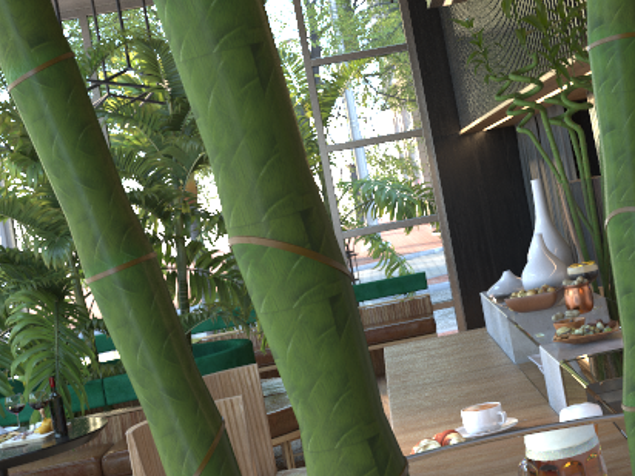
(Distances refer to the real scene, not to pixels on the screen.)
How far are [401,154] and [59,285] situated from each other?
15.0ft

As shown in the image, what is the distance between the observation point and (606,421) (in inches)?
17.6

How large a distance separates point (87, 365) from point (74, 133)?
29.2ft

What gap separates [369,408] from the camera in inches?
11.2

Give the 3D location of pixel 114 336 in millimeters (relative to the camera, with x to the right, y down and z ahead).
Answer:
(-53, 26, 380)

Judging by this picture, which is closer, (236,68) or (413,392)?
(236,68)

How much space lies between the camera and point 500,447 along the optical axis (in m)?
0.45

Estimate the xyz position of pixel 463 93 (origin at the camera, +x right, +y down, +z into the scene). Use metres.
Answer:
(1.24, -1.24, 11.62)

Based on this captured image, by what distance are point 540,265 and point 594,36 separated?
395 centimetres

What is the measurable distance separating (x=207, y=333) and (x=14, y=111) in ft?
14.3

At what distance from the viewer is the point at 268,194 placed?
0.27m

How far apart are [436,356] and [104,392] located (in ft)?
13.6

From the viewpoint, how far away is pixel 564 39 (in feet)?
13.6

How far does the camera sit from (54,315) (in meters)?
9.58

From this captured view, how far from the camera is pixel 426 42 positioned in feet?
41.1

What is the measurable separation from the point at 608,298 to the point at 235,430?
1248 mm

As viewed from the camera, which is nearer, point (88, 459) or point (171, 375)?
point (171, 375)

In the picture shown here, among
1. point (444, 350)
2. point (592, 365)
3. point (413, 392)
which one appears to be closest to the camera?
point (592, 365)

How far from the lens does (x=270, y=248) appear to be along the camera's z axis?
275 millimetres

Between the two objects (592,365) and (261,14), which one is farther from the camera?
(592,365)

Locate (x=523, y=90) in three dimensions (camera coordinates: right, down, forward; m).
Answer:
(1.10, -0.79, 7.26)

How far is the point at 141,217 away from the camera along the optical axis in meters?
9.22

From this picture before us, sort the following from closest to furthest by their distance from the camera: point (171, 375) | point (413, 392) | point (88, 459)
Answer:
point (171, 375), point (413, 392), point (88, 459)
